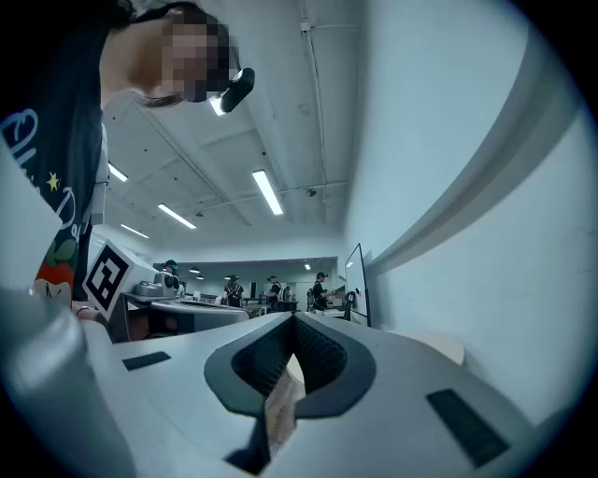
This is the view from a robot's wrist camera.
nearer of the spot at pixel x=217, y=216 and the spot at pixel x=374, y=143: the spot at pixel x=374, y=143
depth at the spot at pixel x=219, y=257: 4.26 meters
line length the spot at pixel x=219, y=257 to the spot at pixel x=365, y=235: 4.32 meters
